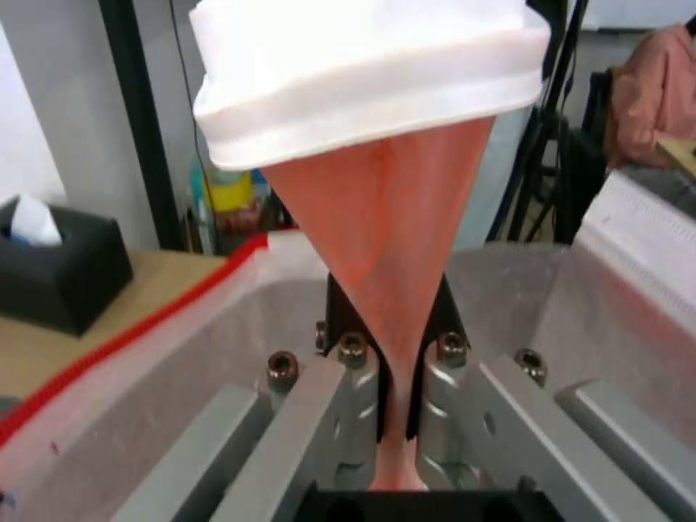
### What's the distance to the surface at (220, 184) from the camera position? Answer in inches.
32.9 inches.

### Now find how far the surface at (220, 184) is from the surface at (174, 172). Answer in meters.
0.119 meters.

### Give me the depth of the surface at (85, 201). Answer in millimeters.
689 millimeters.

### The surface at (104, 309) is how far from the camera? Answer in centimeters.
56.8 centimeters.

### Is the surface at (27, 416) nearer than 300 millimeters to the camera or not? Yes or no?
Yes.

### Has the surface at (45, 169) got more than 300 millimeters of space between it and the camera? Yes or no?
Yes.

